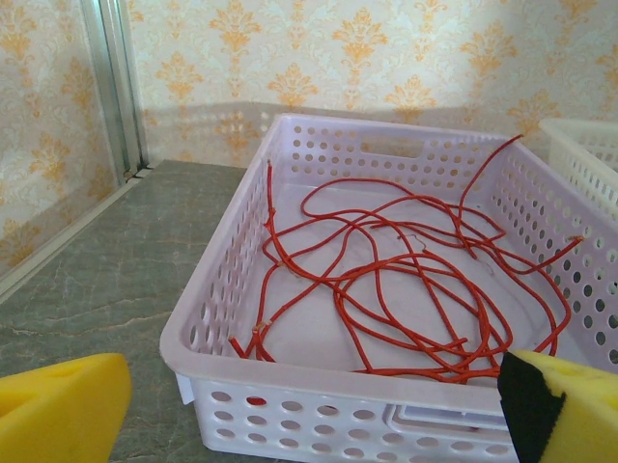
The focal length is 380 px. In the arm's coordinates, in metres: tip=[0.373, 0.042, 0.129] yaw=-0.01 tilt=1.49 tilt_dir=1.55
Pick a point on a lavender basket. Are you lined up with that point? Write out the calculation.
Lavender basket: at (233, 290)
Spot straight below the gripper: below the image
Error right in the image ~ -0.038 m
Error up in the image ~ 0.112 m
Image right, in the arm's axes = (cos(yaw), sin(yaw)) = (cos(-0.01), sin(-0.01)) = (1.000, -0.010)
Image up, in the arm's axes = (-sin(yaw), cos(yaw)) = (0.010, 1.000)
Move = error right * image right + error up * image up = -0.038 * (1.000, -0.010) + 0.112 * (0.010, 1.000) = (-0.037, 0.112) m
Target = tip + move = (0.373, 0.042) + (-0.037, 0.112) = (0.336, 0.154) m
Length of the move = sqrt((-0.037)**2 + 0.112**2) = 0.118 m
Lined up (within 0.02 m)? 0.118 >= 0.02, so no
